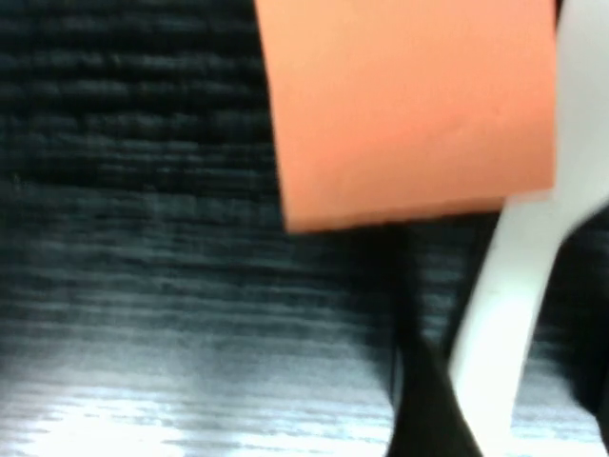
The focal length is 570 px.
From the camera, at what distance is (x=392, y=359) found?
5.13 inches

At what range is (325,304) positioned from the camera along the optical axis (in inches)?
5.00

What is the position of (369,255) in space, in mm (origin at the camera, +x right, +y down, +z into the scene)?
(15, 4, 123)

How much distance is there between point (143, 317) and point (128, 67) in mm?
54

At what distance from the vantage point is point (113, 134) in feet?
0.384

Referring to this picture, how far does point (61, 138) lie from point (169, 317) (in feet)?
0.145

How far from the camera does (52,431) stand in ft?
0.451

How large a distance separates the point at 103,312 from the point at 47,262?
0.016 metres

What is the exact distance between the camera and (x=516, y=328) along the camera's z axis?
0.123 m

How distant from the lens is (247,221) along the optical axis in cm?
12.2

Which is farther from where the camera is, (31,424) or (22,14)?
(31,424)

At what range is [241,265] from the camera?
0.125m

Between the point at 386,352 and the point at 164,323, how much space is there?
51mm

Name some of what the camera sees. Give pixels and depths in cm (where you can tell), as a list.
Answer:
- white knife (514, 286): 12.0 cm
- coral block (410, 105)

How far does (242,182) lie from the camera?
4.69 inches

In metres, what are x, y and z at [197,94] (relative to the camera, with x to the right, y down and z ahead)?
(-0.021, -0.028, 0.114)
